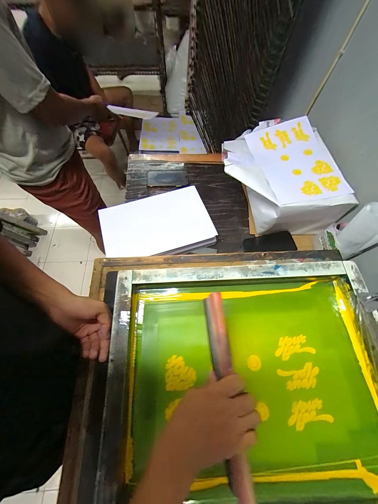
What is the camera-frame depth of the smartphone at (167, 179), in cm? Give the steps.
Opposite edges: (146, 179), (188, 178)
Physical size across the view ≈ 16.5 cm
Size in pixels = sqrt((188 - 146)^2 + (179 - 178)^2) = 42 px
Focal length ≈ 200 px
Depth = focal length * physical size / size in pixels = 200 * 16.5 / 42 = 78.6 cm
